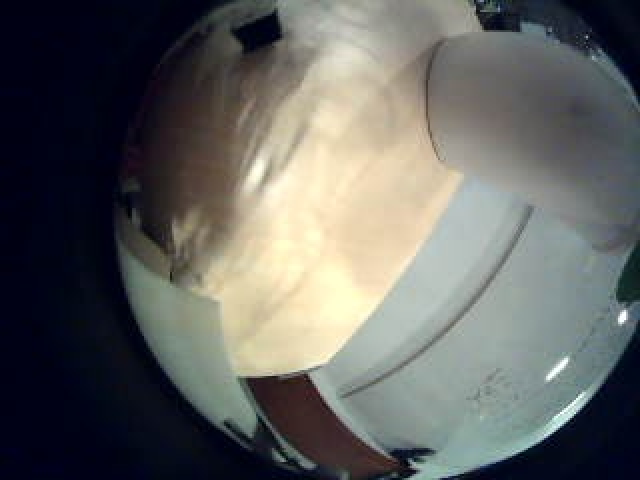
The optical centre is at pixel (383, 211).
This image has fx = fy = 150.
Out of the spot at 447,163 and the spot at 373,117, which one is the farther away? Tell me briefly.
The spot at 447,163 sits farther back.

Out of the spot at 353,179 and the spot at 467,217, which one is the farther away? Tell me briefly.
The spot at 467,217 sits farther back.

Out of the spot at 325,133 and the spot at 397,137, which one is the farther away? Tell me briefly.
The spot at 397,137 sits farther back.

Give the depth of the spot at 355,233 relative to the camera. [centimeters] Tell me briefly.
Roughly 12.9 cm from the viewpoint.

